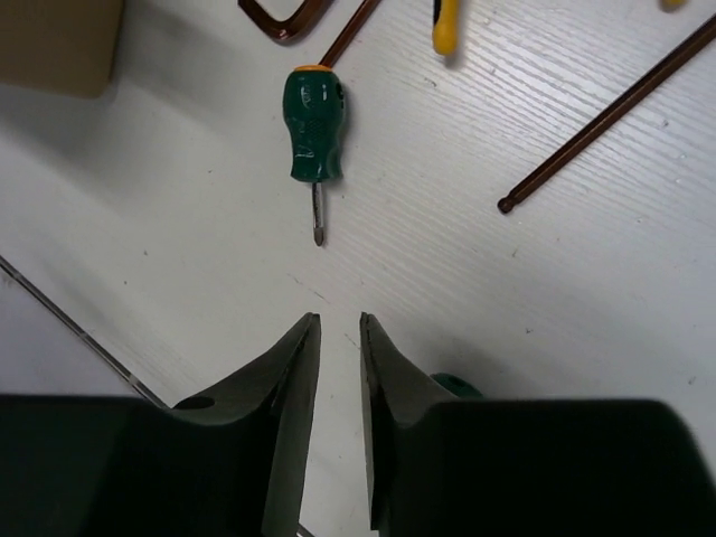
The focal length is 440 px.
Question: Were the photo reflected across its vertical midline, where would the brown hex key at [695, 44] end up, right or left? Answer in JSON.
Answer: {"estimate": "left"}

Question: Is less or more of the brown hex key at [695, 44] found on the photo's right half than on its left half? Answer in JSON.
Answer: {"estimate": "more"}

